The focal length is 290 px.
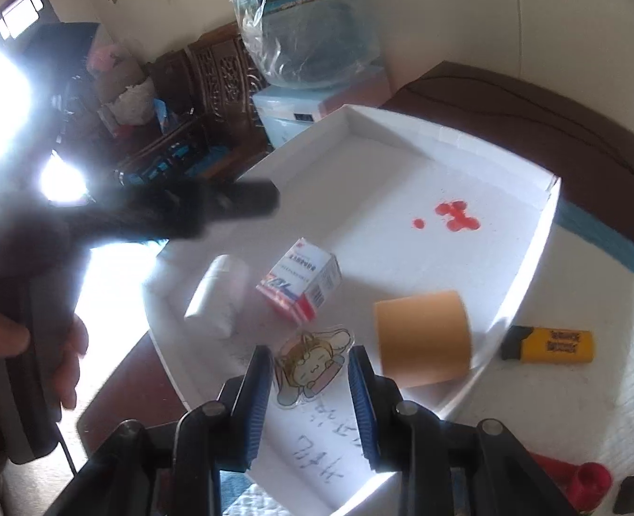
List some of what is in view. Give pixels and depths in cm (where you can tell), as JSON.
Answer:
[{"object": "flat cartoon character charm", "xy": [310, 366]}, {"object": "orange roll", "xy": [423, 338], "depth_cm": 13.1}, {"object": "shallow white box tray", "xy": [543, 236], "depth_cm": 15.1}, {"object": "small red-white-blue medicine box", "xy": [300, 283], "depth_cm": 18.4}, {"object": "yellow-black utility knife", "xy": [548, 345], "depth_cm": 13.6}, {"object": "white cylinder bottle", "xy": [218, 298], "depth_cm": 19.3}]

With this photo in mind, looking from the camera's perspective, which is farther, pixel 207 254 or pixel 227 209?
pixel 207 254

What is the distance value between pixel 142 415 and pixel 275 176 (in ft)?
0.86

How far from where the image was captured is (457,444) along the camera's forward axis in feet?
0.20

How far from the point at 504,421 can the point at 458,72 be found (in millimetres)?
543

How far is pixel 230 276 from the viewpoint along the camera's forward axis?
0.21m

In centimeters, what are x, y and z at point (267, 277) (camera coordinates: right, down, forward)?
(-3.3, 1.3, 19.4)

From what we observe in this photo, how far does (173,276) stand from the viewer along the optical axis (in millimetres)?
250

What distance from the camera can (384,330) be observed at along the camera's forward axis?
0.14 m

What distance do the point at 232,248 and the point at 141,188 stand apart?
192 mm

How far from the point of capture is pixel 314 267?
190 millimetres

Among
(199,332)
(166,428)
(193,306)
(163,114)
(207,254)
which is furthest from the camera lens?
(163,114)

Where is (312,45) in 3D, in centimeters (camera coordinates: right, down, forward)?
(-0.6, -42.4, 46.7)

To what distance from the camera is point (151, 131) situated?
1471mm

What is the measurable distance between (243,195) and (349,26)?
1.902 feet

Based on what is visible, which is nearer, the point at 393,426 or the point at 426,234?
the point at 393,426

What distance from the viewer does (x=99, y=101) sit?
1514mm

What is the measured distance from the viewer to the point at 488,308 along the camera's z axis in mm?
174
